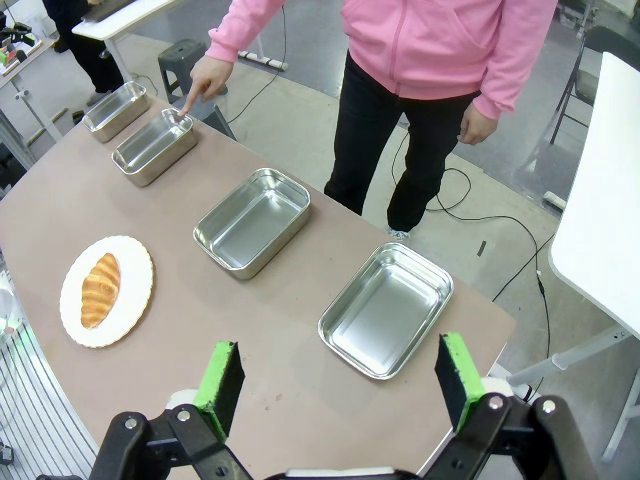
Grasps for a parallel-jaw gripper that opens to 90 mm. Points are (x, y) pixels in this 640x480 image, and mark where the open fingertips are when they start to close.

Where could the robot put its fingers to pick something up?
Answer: [[343, 275], [372, 291]]

